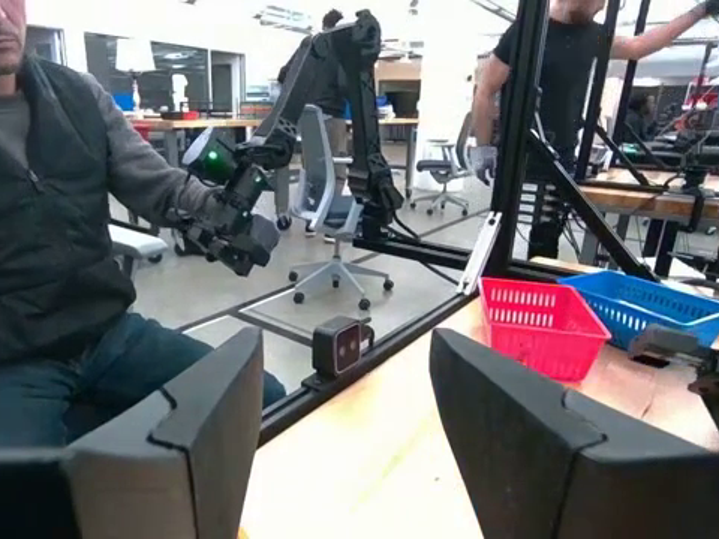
**Which way to the red basket at [547, 331] from the tool tip, left or right?
[1] right
[2] left**
1

**What distance along the pointing axis separates the jaws from the red basket at [547, 331]?
[1] 0.332 metres
[2] 0.799 metres
[3] 0.515 metres**
1

